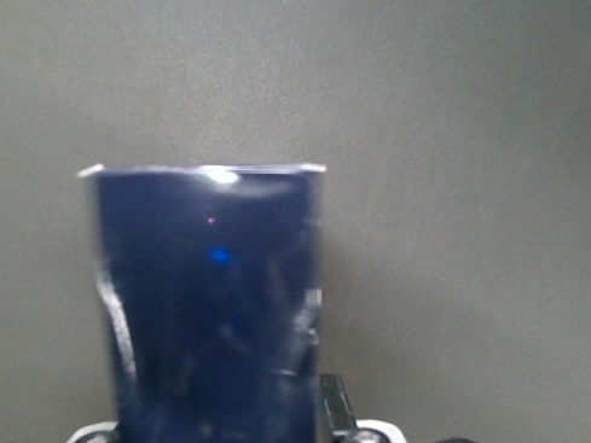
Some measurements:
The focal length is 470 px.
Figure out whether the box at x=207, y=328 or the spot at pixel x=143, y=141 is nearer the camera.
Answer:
box at x=207, y=328
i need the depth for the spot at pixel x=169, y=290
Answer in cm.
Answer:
9.8
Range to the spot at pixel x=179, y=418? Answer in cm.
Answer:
9.8
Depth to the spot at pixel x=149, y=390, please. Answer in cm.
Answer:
9.8
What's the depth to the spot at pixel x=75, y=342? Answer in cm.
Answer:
20.5
